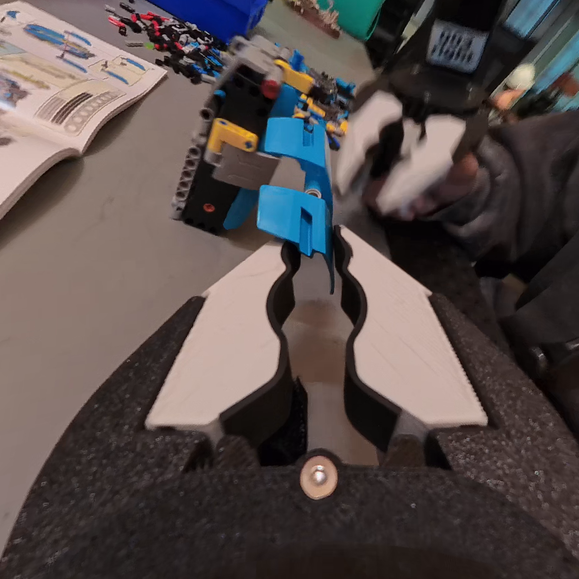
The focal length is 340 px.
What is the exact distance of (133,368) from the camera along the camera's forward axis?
0.08 m

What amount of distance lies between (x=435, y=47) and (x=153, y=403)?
0.29 m

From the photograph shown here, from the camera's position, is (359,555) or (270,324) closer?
(359,555)

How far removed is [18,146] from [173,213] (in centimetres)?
8.2

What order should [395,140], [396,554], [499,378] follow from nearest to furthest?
[396,554]
[499,378]
[395,140]

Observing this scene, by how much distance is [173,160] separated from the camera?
26.9 centimetres

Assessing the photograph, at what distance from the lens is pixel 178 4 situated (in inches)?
18.07

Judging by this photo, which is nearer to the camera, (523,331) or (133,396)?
(133,396)

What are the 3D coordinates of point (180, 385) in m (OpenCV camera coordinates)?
(-0.022, 0.019, 0.074)

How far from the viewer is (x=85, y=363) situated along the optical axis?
0.520 feet

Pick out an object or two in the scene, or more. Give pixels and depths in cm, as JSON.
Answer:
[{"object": "open instruction booklet", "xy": [10, 85], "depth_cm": 22.3}, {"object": "grey table", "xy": [53, 293], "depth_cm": 17.1}]

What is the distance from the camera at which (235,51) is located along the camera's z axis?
16.2cm

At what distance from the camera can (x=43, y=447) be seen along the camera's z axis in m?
0.14

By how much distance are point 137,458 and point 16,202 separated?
19.1 cm

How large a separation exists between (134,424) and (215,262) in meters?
0.16

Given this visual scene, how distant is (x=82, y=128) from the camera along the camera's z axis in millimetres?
231

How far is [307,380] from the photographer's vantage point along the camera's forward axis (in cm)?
19.7

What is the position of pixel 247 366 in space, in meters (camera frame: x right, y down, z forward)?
(-0.009, 0.016, 0.077)
